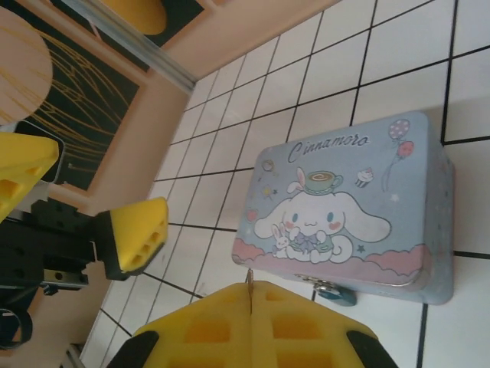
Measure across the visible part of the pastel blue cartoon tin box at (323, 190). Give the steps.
Actual size ≈ 18.1 cm
Edge pixels: (252, 178), (452, 212)
Size in pixels = √((452 − 252)² + (212 − 178)²) = 203 px
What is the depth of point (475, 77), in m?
0.277
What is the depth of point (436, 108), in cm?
29.2
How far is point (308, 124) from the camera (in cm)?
41.7
